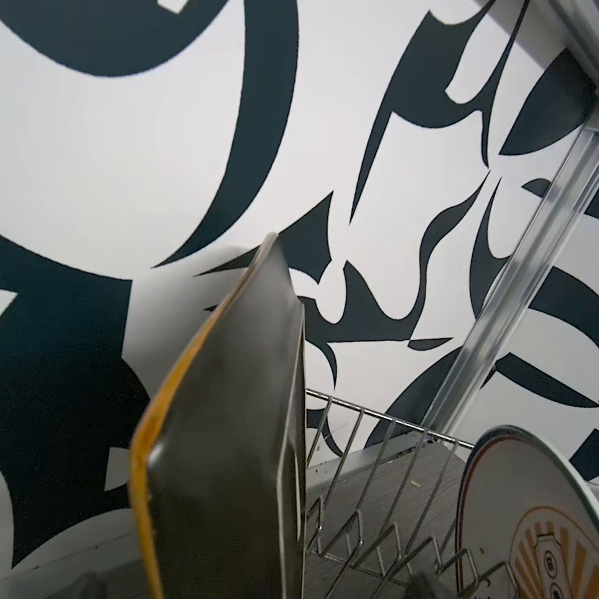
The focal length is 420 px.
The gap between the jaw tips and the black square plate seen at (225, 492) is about 23 mm.
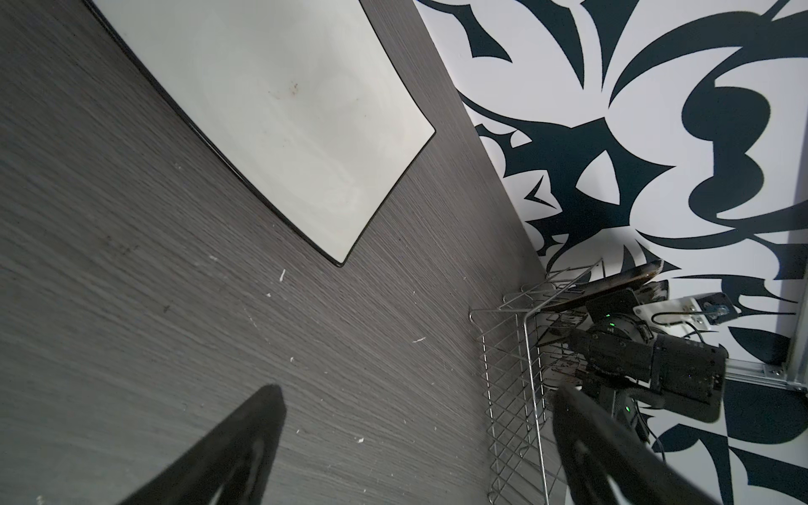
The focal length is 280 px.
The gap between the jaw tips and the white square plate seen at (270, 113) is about 236 mm.
